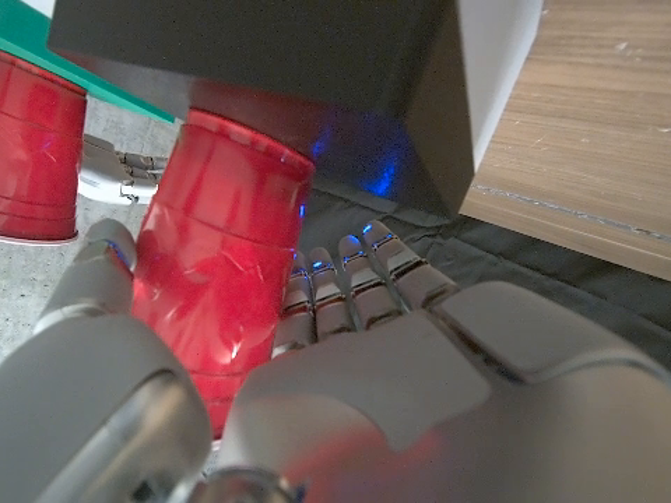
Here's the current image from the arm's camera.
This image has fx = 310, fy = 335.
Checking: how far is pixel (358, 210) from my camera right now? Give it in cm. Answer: approximately 80.0 cm
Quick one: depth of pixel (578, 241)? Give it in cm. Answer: approximately 53.1 cm
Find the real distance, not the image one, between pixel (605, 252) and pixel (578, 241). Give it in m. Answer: approximately 0.043 m
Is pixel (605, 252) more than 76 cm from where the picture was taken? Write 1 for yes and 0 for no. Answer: 0
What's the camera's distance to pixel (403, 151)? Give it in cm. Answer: approximately 7.0 cm
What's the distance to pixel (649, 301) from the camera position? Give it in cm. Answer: approximately 60.4 cm
